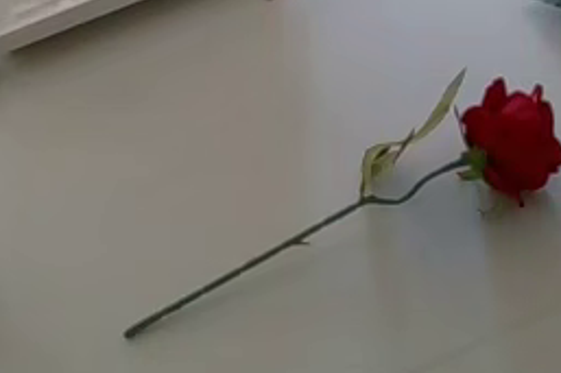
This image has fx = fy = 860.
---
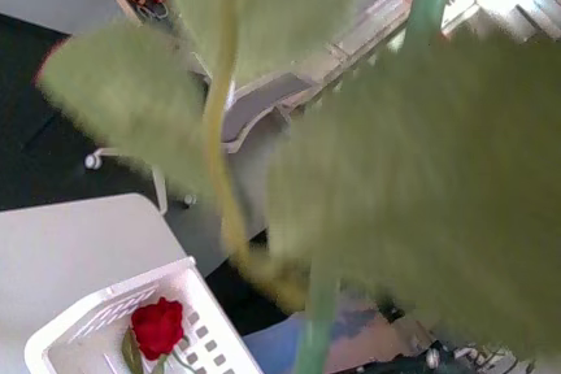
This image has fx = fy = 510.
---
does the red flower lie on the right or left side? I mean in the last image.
left
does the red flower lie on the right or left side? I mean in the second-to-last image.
right
